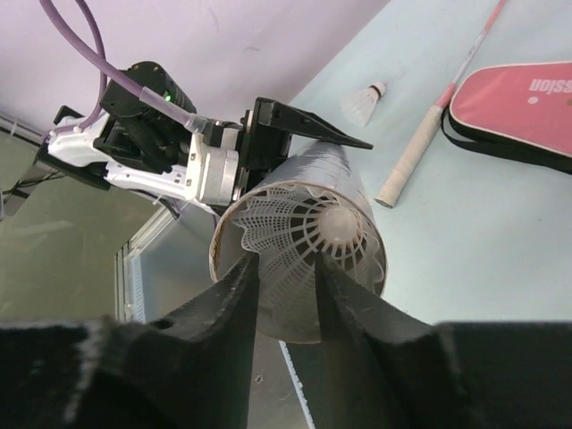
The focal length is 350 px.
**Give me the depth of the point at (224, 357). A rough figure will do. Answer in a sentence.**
That's 3 inches.

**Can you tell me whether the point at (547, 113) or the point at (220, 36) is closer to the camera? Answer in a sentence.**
The point at (547, 113) is closer.

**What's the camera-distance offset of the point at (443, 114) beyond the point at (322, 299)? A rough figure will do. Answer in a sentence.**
The point at (443, 114) is 15 inches farther back.

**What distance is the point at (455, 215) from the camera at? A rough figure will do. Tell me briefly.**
18 inches.

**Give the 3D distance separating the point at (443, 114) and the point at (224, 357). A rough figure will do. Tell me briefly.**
About 21 inches.

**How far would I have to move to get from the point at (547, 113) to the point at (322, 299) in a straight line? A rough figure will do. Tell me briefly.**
Somewhere around 18 inches.

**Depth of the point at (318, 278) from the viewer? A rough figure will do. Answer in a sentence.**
It's about 5 inches away.

